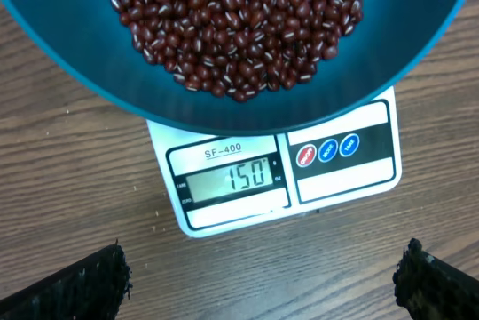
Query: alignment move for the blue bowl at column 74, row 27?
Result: Left 7.3 cm, then up 7.0 cm.
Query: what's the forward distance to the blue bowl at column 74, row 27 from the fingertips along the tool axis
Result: 4.8 cm.
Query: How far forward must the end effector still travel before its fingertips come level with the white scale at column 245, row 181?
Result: 8.9 cm.
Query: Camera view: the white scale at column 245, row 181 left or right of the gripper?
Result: Left.
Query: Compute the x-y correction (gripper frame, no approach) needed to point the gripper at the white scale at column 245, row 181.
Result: Left 1.5 cm, then down 2.1 cm.
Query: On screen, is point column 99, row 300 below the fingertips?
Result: Yes.
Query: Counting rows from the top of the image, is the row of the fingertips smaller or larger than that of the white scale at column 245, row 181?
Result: Larger.
